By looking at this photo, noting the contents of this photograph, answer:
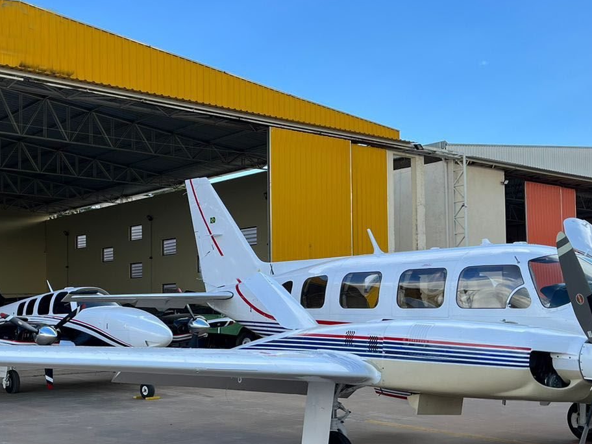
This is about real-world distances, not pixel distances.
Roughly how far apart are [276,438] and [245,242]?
363 centimetres

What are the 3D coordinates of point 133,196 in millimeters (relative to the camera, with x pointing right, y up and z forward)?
(-8731, 1389, 34338)

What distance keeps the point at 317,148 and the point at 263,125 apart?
6.10 feet

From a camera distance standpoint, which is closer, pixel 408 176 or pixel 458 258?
pixel 458 258

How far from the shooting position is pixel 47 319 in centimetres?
1318

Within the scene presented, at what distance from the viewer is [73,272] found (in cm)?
3730

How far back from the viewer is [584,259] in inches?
260

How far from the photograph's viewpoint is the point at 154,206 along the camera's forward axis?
105 ft

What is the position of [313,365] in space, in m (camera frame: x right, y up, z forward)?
(0.15, -1.25, 5.66)

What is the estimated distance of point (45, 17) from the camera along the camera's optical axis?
14.7 m

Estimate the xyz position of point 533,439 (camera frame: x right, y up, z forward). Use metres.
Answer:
(3.09, -2.86, 8.76)

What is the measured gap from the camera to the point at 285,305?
27.1 ft

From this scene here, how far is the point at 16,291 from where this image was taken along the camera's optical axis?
37.9m

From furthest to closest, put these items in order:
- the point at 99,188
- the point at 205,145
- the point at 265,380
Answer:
the point at 99,188, the point at 205,145, the point at 265,380

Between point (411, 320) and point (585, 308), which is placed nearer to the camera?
point (585, 308)

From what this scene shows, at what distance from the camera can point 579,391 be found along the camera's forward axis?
5.56 metres

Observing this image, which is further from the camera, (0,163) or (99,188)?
(99,188)

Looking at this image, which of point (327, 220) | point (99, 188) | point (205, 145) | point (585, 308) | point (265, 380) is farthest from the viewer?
point (99, 188)

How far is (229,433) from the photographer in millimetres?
8936

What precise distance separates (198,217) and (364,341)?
6.51 metres

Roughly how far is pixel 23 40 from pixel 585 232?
12.3m

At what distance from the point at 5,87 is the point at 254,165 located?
12399 mm

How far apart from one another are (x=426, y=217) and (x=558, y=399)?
17529 millimetres
